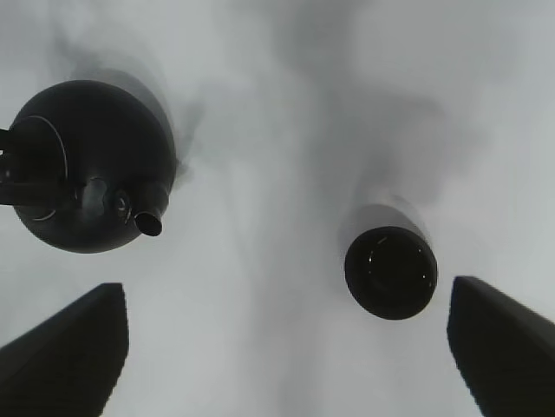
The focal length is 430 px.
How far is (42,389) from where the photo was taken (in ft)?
0.265

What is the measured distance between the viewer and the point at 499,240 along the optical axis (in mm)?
237

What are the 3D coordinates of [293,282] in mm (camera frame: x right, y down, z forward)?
(11, 61, 295)

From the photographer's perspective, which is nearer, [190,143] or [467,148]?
[467,148]

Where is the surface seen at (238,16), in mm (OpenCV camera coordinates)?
(-26, -117, 288)

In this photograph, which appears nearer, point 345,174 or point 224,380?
point 345,174

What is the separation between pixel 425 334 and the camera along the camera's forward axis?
261 millimetres

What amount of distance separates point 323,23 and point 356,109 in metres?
0.056

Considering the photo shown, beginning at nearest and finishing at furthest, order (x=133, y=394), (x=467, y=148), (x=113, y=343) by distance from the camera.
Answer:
(x=113, y=343) → (x=467, y=148) → (x=133, y=394)

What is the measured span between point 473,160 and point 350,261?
0.088 meters

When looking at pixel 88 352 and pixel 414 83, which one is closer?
pixel 88 352

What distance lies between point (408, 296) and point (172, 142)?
7.64 inches

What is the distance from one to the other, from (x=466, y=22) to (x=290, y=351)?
0.231 metres

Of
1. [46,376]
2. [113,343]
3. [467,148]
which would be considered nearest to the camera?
[46,376]

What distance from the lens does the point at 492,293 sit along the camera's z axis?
104 mm

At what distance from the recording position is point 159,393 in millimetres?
363

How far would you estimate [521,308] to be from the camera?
9.5cm

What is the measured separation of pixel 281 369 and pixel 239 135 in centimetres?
16.7

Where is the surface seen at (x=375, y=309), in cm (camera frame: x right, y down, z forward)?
(5.8, 6.8, 25.5)

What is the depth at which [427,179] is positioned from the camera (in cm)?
25.0

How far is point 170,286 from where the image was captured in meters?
0.343

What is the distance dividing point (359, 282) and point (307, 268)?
0.140 feet

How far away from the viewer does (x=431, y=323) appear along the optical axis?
25.9 centimetres
